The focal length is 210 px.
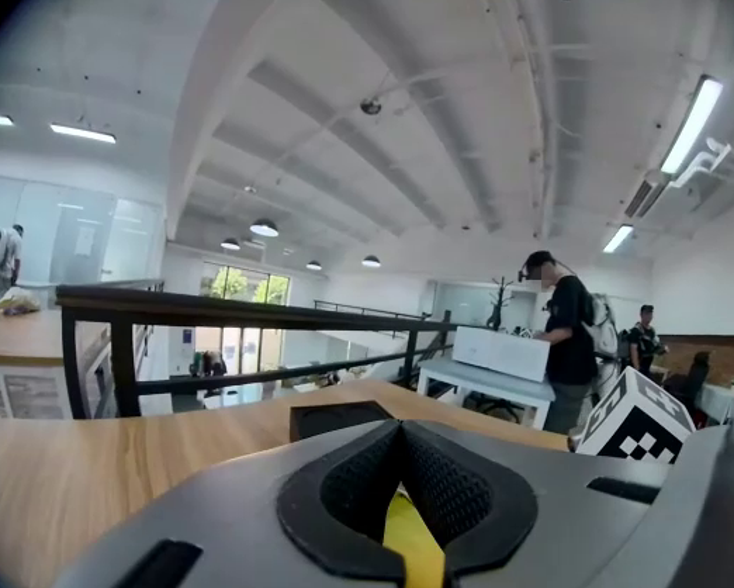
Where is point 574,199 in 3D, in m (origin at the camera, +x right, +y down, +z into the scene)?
(3.407, -1.739, 2.489)

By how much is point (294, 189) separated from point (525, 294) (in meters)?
6.061

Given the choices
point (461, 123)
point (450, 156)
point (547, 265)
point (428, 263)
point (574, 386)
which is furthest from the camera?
point (428, 263)

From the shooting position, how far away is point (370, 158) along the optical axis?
3304 millimetres

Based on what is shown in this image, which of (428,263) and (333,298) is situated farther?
(333,298)

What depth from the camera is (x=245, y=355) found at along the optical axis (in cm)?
604.7

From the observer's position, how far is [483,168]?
2.942 m

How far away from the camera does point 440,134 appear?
2.399 metres

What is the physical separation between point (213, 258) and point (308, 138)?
438.9 cm

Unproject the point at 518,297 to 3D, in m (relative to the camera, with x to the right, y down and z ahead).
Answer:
(3.867, 0.018, 4.667)

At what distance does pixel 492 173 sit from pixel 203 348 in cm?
785.2

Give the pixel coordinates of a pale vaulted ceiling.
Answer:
[363, 44]

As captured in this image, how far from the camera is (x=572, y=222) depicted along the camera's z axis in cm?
307.5

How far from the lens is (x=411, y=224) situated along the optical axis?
18.774 feet

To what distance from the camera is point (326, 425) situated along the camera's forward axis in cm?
34.3

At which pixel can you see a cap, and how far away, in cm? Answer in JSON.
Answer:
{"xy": [540, 259], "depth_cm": 115.9}

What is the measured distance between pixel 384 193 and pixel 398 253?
6.533ft

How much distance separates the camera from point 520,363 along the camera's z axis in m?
1.009

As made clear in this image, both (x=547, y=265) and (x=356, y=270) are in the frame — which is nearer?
(x=547, y=265)
